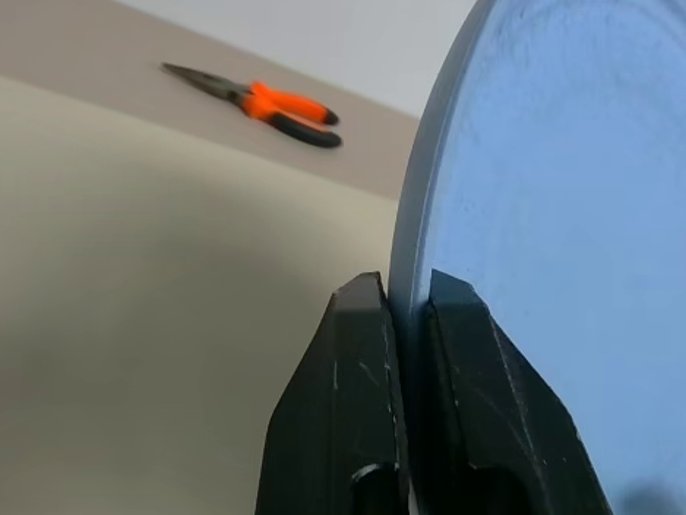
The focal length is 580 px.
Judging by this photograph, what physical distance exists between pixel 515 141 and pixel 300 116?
430mm

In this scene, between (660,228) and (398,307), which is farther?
(660,228)

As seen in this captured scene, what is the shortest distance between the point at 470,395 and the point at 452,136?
1.53 inches

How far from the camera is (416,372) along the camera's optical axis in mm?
80

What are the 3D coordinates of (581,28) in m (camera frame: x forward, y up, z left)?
(0.138, 0.056, -0.058)

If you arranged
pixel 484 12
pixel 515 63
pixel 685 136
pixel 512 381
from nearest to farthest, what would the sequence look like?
pixel 512 381 < pixel 484 12 < pixel 515 63 < pixel 685 136

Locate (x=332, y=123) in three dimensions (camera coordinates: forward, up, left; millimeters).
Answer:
(557, 130, 10)

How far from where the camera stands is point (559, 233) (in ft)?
0.45

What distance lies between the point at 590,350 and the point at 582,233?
0.097 ft

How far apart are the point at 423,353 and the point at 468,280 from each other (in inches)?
1.66

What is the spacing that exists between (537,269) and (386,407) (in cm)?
7.8

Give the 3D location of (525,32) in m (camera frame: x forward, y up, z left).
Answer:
(0.127, 0.050, -0.041)

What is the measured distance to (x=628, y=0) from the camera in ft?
0.49

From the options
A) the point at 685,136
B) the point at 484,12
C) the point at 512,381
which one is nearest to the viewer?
the point at 512,381

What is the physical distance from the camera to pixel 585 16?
0.456 ft

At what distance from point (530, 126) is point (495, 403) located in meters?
0.08

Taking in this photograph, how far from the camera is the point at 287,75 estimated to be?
24.03 inches

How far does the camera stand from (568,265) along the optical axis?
139 millimetres

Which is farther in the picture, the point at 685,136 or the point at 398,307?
the point at 685,136

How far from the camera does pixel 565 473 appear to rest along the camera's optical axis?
0.06m

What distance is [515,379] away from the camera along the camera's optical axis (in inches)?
2.74

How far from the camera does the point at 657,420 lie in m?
0.17

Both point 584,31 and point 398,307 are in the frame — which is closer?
point 398,307
